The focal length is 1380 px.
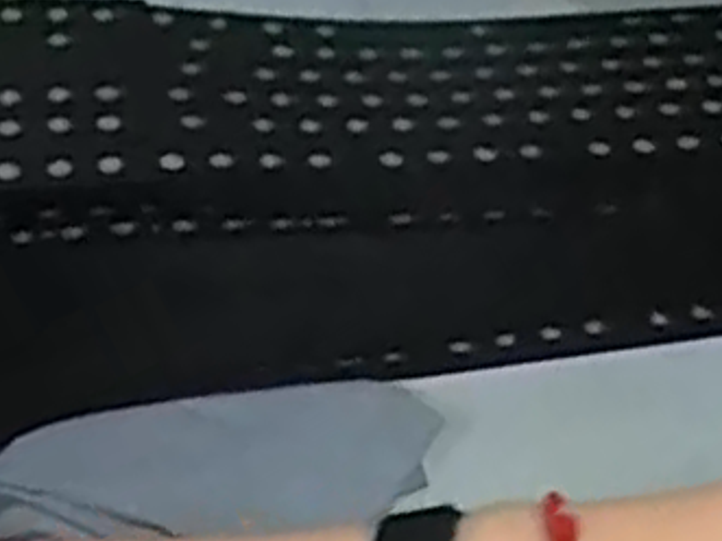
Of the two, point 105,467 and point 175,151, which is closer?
point 105,467

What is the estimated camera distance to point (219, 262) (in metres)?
0.550

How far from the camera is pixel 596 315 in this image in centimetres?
58.5

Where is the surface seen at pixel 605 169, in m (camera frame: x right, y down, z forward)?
(0.103, -0.043, 0.587)

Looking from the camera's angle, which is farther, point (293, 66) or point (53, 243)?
point (293, 66)

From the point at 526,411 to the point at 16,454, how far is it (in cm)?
20.0

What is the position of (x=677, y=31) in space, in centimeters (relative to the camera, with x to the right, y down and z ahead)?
(15.2, -11.4, 67.3)

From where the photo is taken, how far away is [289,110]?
23.30 inches

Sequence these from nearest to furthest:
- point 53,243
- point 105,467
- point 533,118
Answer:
point 105,467 < point 53,243 < point 533,118

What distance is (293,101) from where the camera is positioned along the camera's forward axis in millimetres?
599

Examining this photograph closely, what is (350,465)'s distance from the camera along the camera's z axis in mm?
500

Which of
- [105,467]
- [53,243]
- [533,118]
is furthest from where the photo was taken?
[533,118]

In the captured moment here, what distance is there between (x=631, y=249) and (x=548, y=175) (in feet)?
0.155

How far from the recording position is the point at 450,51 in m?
0.650

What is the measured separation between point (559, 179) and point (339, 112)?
0.098 metres

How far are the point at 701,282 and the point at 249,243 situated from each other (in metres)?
0.194

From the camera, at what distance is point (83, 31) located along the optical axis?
2.055 ft

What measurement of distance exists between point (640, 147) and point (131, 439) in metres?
0.248

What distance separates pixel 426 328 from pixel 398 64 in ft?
0.456

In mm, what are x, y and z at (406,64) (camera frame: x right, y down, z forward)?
(21, -94, 639)

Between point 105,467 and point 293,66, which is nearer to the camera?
point 105,467

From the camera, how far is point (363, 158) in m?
0.571

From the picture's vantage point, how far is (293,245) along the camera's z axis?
1.835 ft
